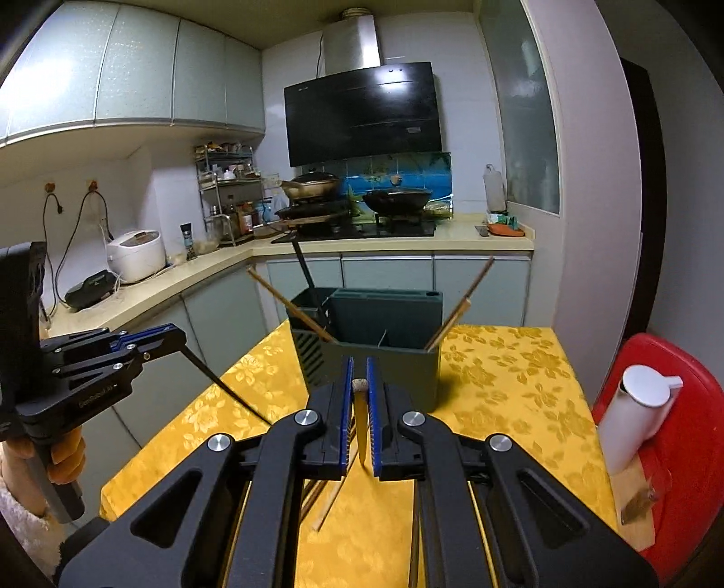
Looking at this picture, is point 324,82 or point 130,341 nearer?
point 130,341

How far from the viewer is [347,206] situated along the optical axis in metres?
1.50

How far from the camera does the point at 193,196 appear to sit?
124.7 centimetres

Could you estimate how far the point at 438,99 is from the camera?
1206 mm

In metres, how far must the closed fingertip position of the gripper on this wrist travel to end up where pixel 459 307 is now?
0.20

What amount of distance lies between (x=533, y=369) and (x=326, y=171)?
4.957ft

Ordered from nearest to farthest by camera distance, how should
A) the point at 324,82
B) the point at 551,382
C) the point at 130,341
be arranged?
1. the point at 130,341
2. the point at 551,382
3. the point at 324,82

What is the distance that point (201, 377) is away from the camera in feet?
3.02

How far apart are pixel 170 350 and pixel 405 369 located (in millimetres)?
276

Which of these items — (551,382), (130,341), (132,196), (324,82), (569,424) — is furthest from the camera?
(324,82)

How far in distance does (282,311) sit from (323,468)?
4.254 feet

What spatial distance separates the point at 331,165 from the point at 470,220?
857mm

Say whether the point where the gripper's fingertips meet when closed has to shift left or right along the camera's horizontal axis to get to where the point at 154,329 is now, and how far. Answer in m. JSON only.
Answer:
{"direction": "left", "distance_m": 0.161}

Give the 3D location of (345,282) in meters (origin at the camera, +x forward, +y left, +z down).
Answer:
(1.151, 0.058, -0.061)

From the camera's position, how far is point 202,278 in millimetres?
932

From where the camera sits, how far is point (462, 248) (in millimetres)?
966

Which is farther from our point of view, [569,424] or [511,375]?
[511,375]

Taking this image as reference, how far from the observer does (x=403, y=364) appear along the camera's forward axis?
350mm

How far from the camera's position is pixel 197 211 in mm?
1290

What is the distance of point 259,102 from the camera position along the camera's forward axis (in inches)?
55.35

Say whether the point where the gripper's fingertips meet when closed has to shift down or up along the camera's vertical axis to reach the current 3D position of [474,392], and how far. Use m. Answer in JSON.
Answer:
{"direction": "down", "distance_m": 0.115}

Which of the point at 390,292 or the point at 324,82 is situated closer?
the point at 390,292

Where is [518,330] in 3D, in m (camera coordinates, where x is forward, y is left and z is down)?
(0.544, -0.352, 0.074)

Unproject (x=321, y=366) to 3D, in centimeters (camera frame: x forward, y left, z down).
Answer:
(40.2, 5.8, 10.3)

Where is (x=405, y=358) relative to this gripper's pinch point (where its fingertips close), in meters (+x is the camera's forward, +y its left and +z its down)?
(0.215, -0.056, 0.042)

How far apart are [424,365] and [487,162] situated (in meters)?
1.39

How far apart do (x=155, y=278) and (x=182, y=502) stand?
1.22 metres
